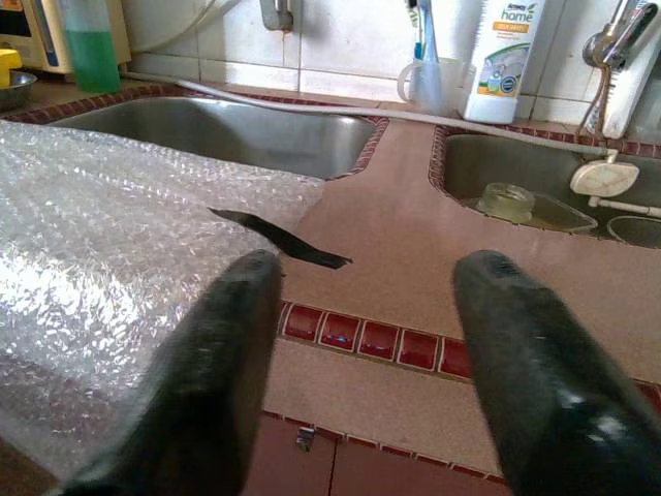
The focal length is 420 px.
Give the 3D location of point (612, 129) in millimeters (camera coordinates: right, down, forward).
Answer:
(391, -155, 567)

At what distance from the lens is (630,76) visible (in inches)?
21.08

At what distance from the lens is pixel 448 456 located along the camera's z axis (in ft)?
0.699

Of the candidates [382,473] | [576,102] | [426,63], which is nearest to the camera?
[382,473]

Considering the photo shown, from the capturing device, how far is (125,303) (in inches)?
8.10

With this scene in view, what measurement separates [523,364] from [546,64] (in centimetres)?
67.1

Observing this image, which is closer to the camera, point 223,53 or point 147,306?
point 147,306

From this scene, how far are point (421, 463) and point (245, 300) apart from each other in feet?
0.631

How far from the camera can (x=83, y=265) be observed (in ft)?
0.712

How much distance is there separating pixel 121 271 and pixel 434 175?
29.2 cm

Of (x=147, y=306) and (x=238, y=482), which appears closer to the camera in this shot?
(x=238, y=482)

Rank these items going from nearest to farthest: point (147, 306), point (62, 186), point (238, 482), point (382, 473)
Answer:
point (238, 482) → point (147, 306) → point (382, 473) → point (62, 186)

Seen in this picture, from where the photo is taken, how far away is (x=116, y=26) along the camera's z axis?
69.8cm

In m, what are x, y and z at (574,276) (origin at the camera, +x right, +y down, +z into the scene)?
(0.153, 0.021, 0.256)

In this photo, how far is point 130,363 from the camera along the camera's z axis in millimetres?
207

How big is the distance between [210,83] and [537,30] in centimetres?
52.6

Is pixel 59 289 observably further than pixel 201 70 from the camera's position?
No

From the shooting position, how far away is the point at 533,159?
1.897ft

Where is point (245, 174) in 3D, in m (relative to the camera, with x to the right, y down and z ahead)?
(-0.065, -0.053, 0.324)

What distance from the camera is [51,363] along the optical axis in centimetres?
22.3

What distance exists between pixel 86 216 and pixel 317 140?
0.453m

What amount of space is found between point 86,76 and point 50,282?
0.517 metres

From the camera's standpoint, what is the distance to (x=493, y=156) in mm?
583
